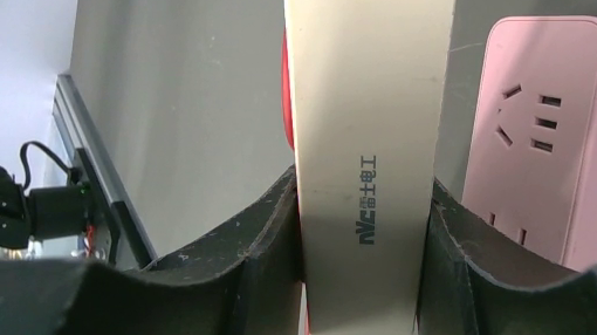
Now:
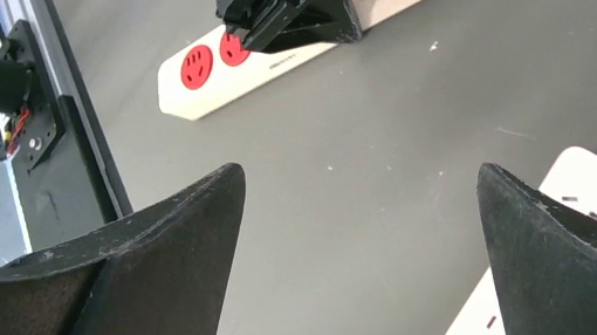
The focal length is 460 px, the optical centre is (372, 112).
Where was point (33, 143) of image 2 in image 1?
[98, 254]
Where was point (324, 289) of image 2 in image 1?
hidden
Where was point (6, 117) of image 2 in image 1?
[78, 238]
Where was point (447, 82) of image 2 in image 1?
hidden
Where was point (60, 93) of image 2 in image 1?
[111, 200]
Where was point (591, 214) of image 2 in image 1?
[543, 99]
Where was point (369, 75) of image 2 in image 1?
hidden
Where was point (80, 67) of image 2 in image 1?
[117, 170]
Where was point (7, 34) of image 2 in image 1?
[69, 165]
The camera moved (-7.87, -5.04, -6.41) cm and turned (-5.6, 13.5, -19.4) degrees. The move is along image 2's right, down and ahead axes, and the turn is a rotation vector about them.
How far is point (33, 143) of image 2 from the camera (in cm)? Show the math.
In image 1: (98, 254)
Lens distortion: small
With the camera's turn undone = (98, 254) rotated by (5.6, -13.5, 19.4) degrees = (-101, 94)
Disparity in x = -101 - 33 = -134 px
Pixels from centre = -101 - 372 = -473 px
Depth = (focal length * move right - pixels from centre * move ahead) / disparity = (460 * (-7.87) - (-473) * (-6.41)) / (-134) = (-3620.2 - 3031.93) / (-134) = -6652.13 / (-134) = 49.6 cm
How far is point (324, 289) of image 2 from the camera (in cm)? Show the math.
In image 1: hidden, so can't triangulate
Estimated depth: about 30.1 cm
